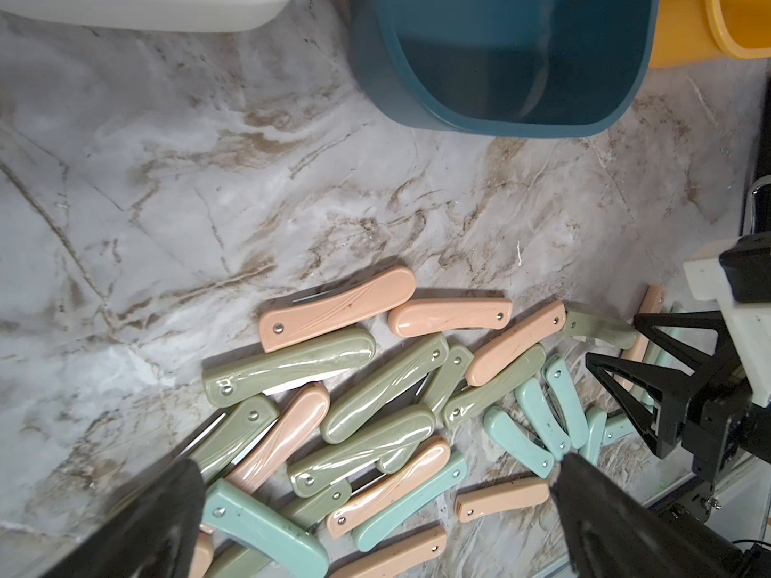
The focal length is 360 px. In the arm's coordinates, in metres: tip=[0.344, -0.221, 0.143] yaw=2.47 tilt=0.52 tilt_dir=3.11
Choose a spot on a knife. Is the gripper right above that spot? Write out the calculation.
Knife: pixel (287, 326)
Spot straight below the gripper: (290, 332)
Error right in the picture: about -0.001 m
Error up in the picture: about 0.003 m
Picture right, in the arm's axes = (cos(yaw), sin(yaw)) = (cos(2.47), sin(2.47)) = (-0.783, 0.622)
Picture up, in the arm's axes = (-sin(yaw), cos(yaw)) = (-0.622, -0.783)
Move = error right * picture right + error up * picture up = -0.001 * (-0.783, 0.622) + 0.003 * (-0.622, -0.783) = (-0.001, -0.003) m
New position = tip + move = (0.344, -0.221) + (-0.001, -0.003) = (0.343, -0.224) m
Distance to move = sqrt((-0.001)^2 + (-0.003)^2) = 0.003 m
Lined up (within 0.02 m)? 0.003 < 0.02, so yes
